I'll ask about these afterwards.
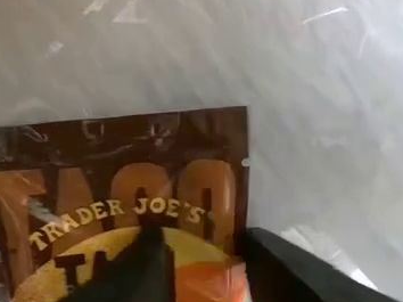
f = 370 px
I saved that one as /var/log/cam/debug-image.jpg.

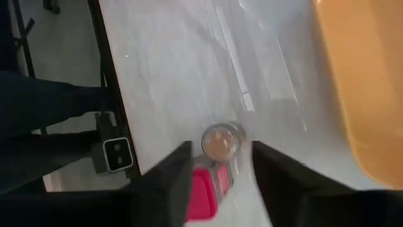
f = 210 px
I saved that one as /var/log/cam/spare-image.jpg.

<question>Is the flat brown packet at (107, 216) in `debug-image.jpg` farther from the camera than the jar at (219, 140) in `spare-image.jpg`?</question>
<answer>No</answer>
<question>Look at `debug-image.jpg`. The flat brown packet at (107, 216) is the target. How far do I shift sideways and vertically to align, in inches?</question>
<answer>1.1 left, 0.5 up</answer>
